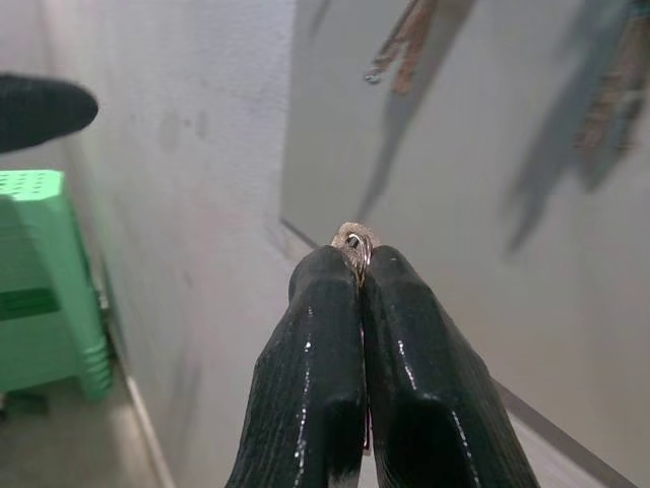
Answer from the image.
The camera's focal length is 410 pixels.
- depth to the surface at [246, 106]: 11.4 in.
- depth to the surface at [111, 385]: 41.5 in.
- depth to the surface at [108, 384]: 40.4 in.
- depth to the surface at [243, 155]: 12.1 in.
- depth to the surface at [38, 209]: 32.7 in.
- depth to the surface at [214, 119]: 13.5 in.
